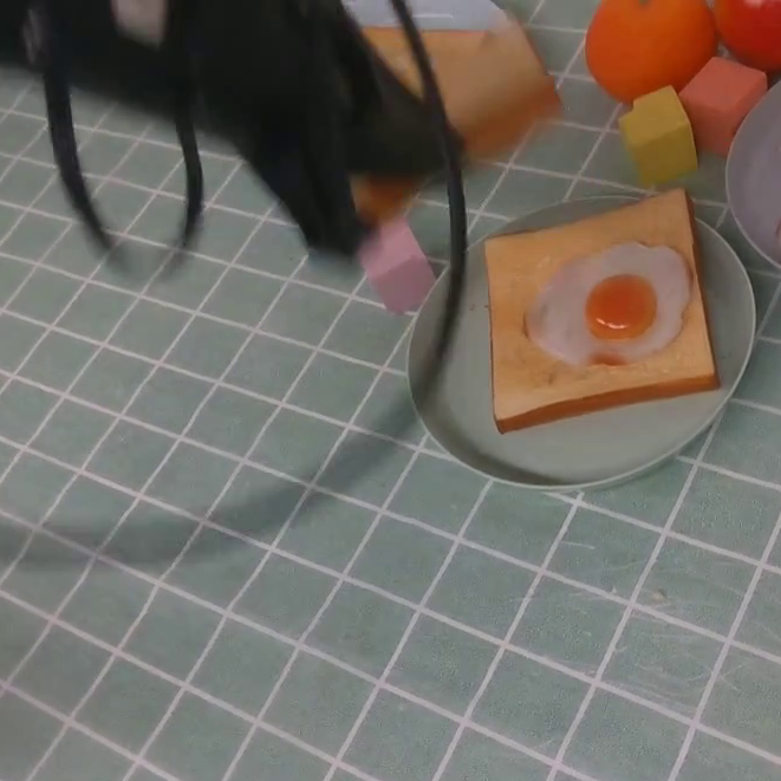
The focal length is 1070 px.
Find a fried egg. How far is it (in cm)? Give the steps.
Position in the image: (619, 304)
Edge pixels: (531, 307), (689, 300)
Span in the image = √((689 - 531)² + (307 - 300)²) = 158 px
True span ≈ 8.3 cm
Distance = focal length × true span / span in the image = 1070 × 8.3 / 158 = 56.2 cm
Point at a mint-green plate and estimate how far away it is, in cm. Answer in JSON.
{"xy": [566, 462], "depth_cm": 55.9}
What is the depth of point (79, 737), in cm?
56.0
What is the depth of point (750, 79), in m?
0.623
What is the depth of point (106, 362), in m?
0.704
